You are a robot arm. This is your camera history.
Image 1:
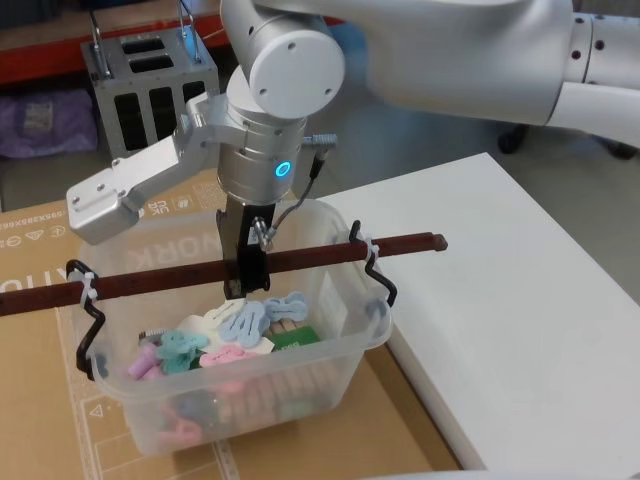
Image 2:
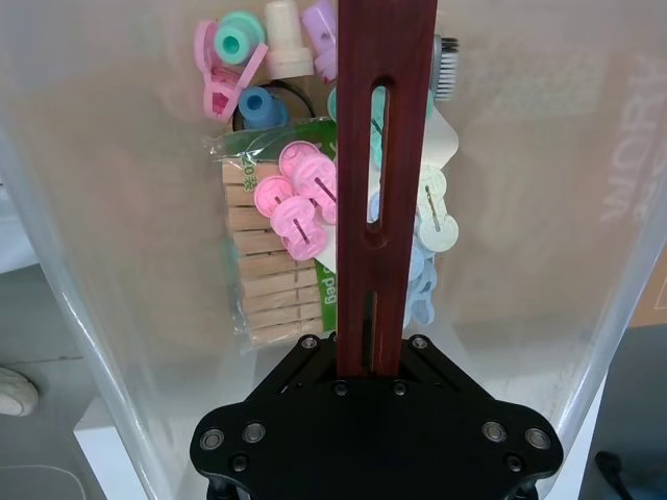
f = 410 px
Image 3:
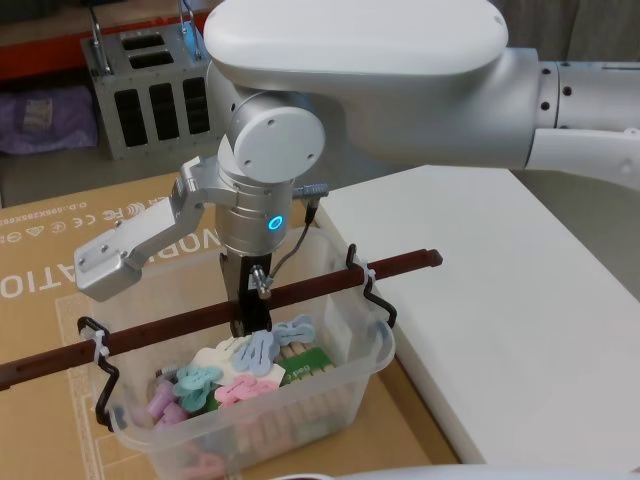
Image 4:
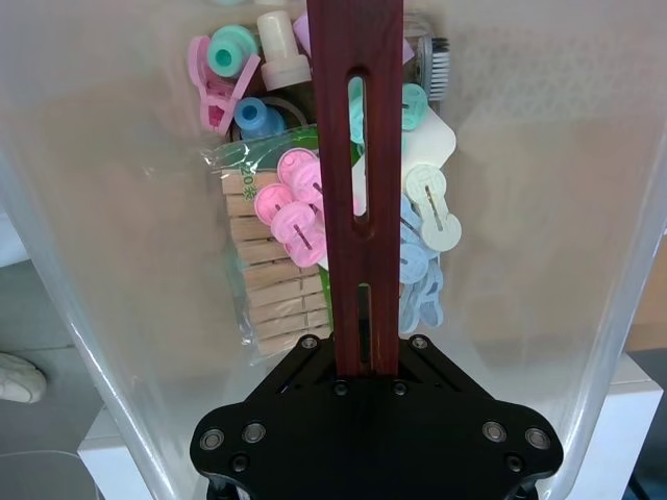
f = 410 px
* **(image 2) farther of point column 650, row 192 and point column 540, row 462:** Point column 650, row 192
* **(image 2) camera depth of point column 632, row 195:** 347 millimeters
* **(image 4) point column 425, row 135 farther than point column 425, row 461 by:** 141 millimeters
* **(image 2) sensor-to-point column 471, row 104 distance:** 304 millimeters
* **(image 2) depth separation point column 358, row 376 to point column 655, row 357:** 993 millimeters
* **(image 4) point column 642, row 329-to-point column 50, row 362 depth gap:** 653 millimeters
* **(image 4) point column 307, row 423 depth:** 113 millimeters
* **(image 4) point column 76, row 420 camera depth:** 1098 millimeters
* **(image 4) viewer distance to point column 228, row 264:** 294 millimeters
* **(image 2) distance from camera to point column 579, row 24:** 286 millimeters
